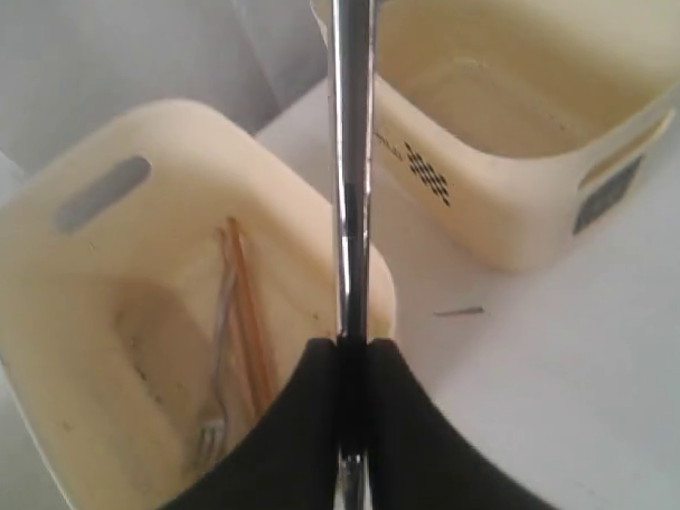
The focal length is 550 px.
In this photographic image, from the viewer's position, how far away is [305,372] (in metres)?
0.100

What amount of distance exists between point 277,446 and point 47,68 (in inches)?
17.36

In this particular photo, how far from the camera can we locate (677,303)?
1.259 ft

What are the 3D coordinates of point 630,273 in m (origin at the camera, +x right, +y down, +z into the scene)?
(0.211, 0.013, 0.403)

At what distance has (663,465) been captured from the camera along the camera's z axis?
33.4 centimetres

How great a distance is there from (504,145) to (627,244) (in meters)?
0.126

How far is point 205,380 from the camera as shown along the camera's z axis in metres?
0.422

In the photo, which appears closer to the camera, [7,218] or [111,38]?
[7,218]

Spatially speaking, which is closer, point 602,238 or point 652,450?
point 652,450

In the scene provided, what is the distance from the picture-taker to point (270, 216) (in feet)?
1.357

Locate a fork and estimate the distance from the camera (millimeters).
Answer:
(214,419), 407 millimeters

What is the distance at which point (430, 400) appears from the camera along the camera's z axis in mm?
91

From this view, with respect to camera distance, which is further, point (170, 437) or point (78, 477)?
point (170, 437)

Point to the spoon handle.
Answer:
[350,158]

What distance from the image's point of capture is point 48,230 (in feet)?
1.209

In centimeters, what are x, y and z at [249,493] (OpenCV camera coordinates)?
(-1.1, 2.8, 6.6)

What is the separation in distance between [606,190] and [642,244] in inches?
2.81

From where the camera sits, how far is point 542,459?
34.9 centimetres

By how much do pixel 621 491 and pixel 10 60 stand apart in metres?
0.499
